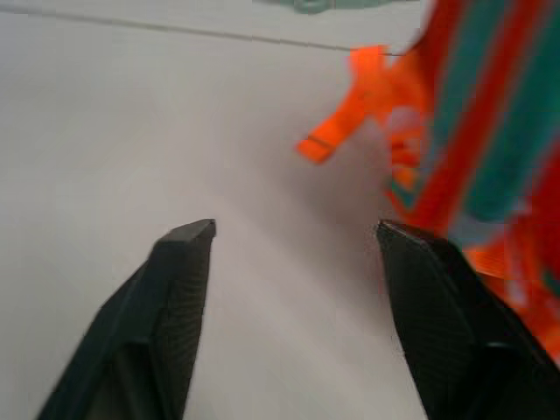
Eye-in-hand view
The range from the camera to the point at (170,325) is 6 centimetres.
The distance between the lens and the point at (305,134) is 25 centimetres.
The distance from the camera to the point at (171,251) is 7 centimetres.
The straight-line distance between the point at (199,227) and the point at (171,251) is 2 centimetres.
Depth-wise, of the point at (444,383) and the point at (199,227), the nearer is the point at (444,383).
